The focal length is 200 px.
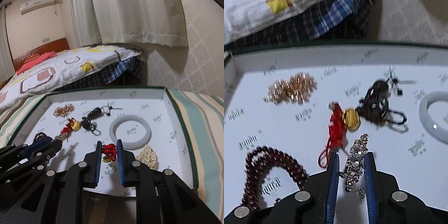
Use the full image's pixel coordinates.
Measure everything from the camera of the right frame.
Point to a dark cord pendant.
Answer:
(378,99)

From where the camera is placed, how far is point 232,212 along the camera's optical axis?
0.064 m

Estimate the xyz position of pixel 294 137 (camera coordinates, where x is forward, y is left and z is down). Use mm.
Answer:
(166, 35, 22)

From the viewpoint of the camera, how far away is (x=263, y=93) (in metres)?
0.206

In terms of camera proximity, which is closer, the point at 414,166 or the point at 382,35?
the point at 414,166

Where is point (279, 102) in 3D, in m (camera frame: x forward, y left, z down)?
(0.195, 0.058, -0.009)

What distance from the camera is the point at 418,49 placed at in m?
0.229

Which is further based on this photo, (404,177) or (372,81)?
(372,81)

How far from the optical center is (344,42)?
22.4cm

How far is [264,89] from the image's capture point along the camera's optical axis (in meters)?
0.210

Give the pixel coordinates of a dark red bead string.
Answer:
(268,166)

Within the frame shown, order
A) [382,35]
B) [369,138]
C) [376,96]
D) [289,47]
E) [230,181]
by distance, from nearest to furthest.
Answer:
[230,181] < [369,138] < [376,96] < [289,47] < [382,35]

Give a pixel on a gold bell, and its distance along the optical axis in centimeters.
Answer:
[347,120], 17.2 centimeters

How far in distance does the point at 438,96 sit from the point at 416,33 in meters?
0.676

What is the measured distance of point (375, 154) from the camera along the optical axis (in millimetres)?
154

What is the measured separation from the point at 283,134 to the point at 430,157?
0.419ft

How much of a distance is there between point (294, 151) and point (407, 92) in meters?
0.136

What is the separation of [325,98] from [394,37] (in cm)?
76.4

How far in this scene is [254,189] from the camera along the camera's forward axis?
4.95 inches

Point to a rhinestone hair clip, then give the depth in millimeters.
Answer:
(357, 159), 131 millimeters

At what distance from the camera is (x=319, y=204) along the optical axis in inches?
3.00
